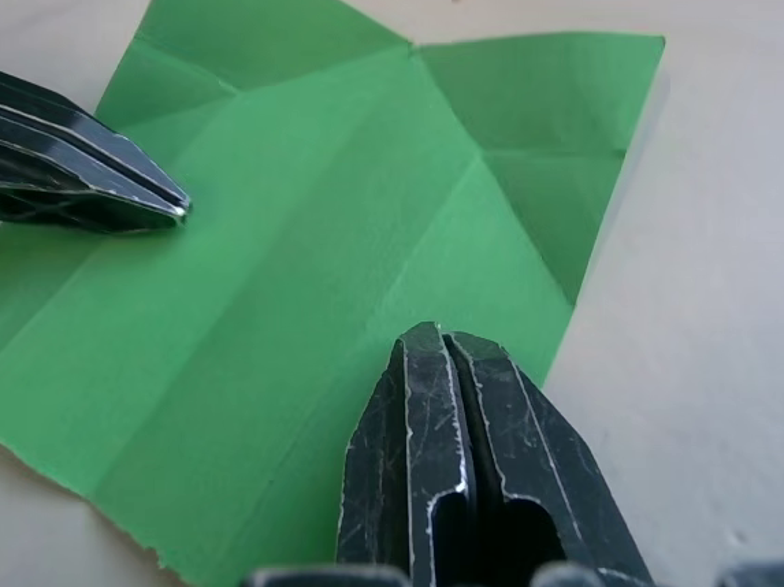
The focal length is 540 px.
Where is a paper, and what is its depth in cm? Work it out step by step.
Pixel: (385, 184)
Endpoints: (117, 523), (441, 47)
Size in pixels = √((441 - 117)² + (523 - 47)²) = 576 px
Real size ≈ 14.1 cm
Depth = focal length × real size / size in pixels = 540 × 14.1 / 576 = 13.2 cm
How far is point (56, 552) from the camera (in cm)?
9.8
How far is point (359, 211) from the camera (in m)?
0.129
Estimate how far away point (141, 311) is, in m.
0.126
